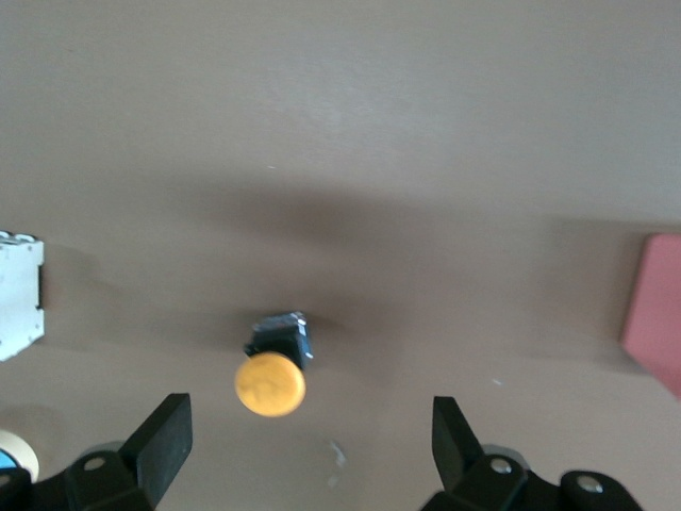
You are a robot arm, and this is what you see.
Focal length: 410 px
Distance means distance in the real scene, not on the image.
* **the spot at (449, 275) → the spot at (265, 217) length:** 0.139 metres
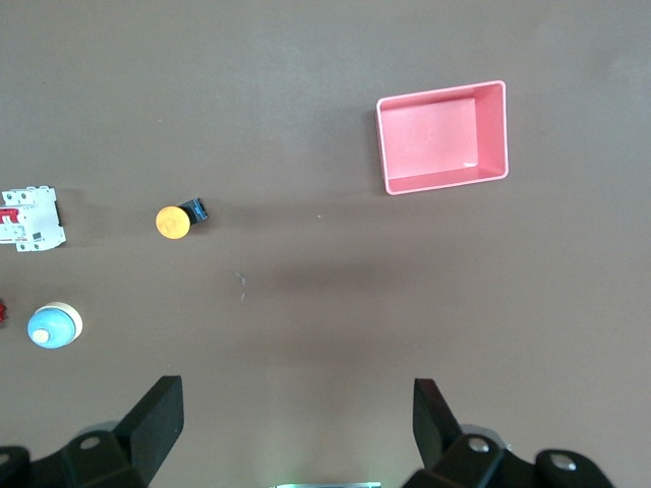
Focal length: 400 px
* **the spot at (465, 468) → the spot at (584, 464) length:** 0.029 metres
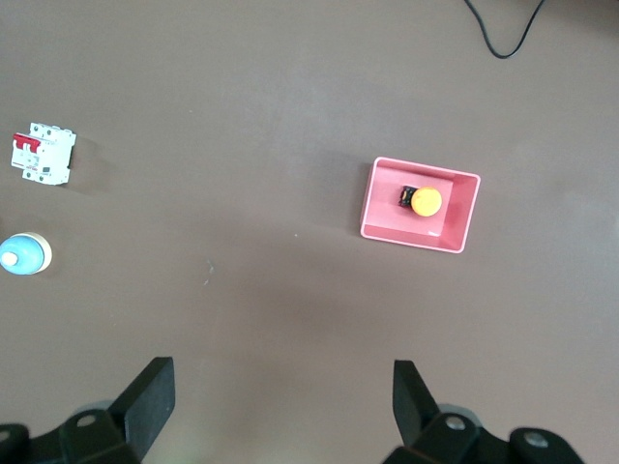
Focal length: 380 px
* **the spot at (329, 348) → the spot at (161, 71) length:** 0.491 metres
